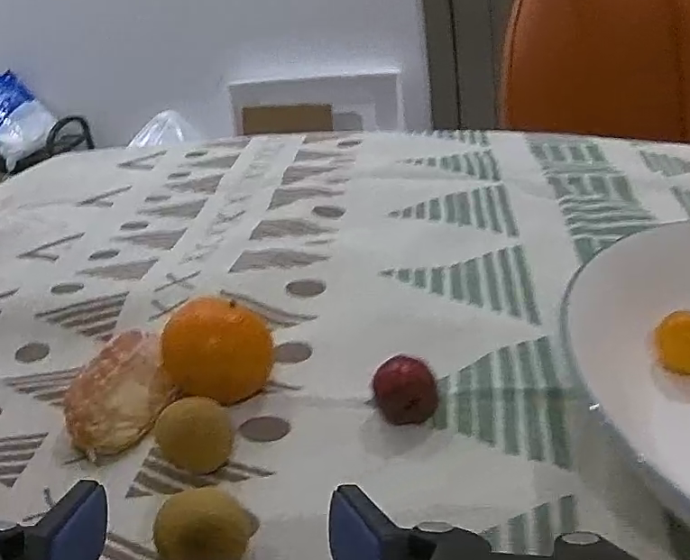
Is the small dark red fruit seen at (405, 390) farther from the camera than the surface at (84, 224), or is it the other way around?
The surface at (84, 224)

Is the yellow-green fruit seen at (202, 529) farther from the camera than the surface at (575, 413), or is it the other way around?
The surface at (575, 413)

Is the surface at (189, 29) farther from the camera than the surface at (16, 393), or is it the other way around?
The surface at (189, 29)

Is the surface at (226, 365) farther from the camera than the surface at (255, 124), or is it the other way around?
The surface at (255, 124)

